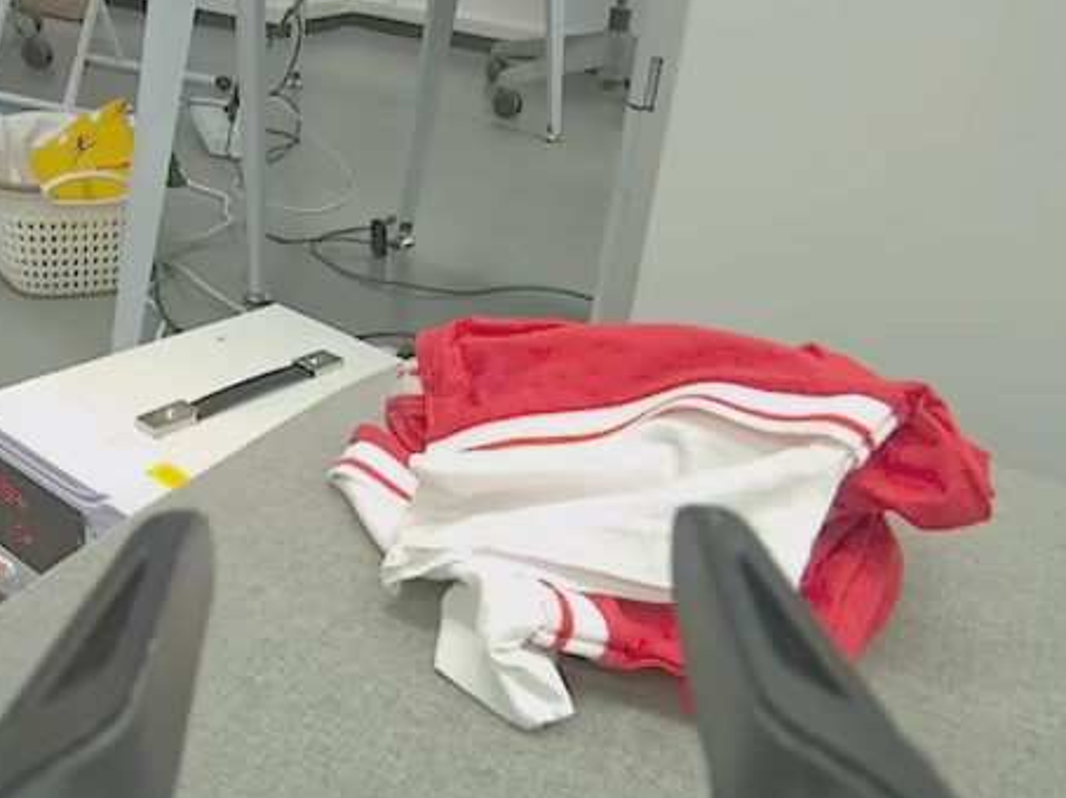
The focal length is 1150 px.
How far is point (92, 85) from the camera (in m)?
2.79
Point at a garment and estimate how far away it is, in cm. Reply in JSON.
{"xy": [569, 428], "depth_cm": 38.1}
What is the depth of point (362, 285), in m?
1.65
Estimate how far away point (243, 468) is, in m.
0.47
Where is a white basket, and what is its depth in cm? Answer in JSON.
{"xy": [57, 240], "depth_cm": 149.5}
